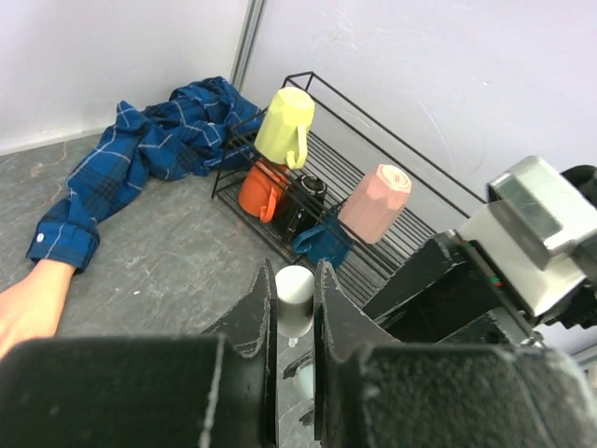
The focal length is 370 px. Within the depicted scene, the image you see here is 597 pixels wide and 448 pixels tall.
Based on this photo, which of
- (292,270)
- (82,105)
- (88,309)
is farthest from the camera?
(82,105)

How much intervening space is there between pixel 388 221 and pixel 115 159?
1.504 ft

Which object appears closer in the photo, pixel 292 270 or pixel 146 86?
pixel 292 270

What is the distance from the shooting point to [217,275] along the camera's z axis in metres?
0.616

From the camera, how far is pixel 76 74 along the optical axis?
25.76 inches

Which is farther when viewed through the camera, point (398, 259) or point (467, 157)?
point (398, 259)

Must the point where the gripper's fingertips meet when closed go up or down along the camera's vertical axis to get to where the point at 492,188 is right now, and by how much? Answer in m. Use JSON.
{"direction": "up", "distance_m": 0.035}

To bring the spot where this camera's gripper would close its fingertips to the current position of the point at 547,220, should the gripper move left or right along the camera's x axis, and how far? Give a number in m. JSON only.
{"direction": "right", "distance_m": 0.100}

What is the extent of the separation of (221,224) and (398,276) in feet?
1.729

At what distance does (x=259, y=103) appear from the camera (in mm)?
978

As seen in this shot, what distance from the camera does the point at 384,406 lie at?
1.47 inches

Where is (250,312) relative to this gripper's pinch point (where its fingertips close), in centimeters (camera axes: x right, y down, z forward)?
(-1.2, 0.4, -5.6)

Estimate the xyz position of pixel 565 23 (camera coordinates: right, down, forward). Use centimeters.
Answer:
(40.3, -31.0, 55.7)

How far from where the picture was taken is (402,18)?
688 millimetres

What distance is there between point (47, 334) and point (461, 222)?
0.749m

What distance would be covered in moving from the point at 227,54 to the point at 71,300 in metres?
0.677

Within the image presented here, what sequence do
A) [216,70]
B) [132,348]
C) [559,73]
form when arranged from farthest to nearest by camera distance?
1. [216,70]
2. [559,73]
3. [132,348]

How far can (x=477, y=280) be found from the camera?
18.9cm

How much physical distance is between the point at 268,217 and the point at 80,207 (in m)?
0.299

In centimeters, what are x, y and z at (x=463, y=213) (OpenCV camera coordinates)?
(33.3, -2.5, 76.2)

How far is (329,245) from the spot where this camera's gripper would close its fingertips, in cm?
51.1

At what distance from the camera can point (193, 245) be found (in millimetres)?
639

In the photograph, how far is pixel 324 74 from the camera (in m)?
0.831

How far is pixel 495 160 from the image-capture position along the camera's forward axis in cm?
69.2

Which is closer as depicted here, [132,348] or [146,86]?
[132,348]

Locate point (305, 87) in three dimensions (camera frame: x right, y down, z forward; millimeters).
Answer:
(4, -330, 872)

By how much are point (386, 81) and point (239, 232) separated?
43.3cm
